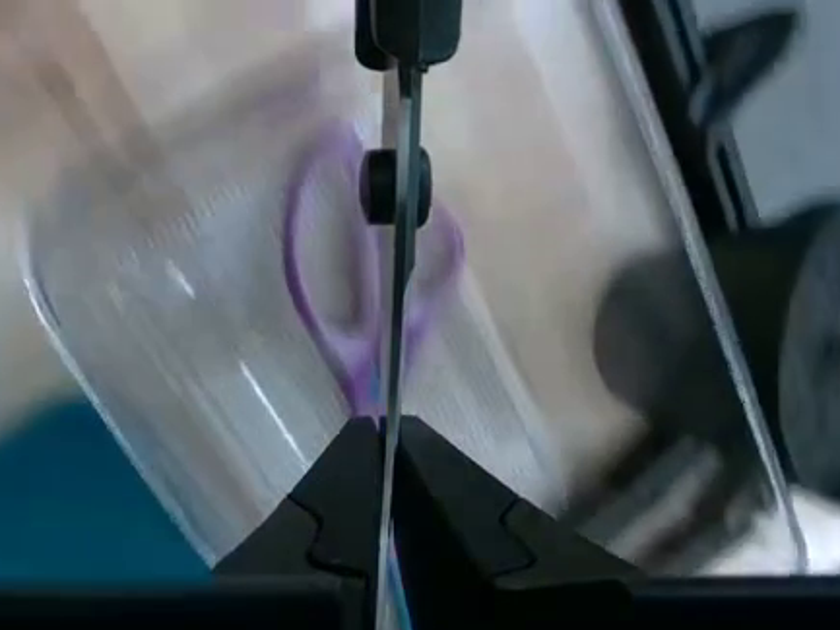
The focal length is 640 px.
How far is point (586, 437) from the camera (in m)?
0.308
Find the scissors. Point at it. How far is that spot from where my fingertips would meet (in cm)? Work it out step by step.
Where the fingertips would meet: at (398, 451), depth ~ 10.9 cm
Scissors: at (350, 346), depth ~ 24.8 cm
Ahead = object depth - fingertip depth = 24.8 - 10.9 = 13.9 cm
Right of the fingertips ~ -0.5 cm
Down from the fingertips ~ -1.8 cm
Total distance = sqrt(ahead**2 + right**2 + down**2) = sqrt(13.9**2 + (-0.5)**2 + (-1.8)**2) = 14.0 cm
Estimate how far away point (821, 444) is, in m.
0.238
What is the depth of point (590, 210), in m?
0.295
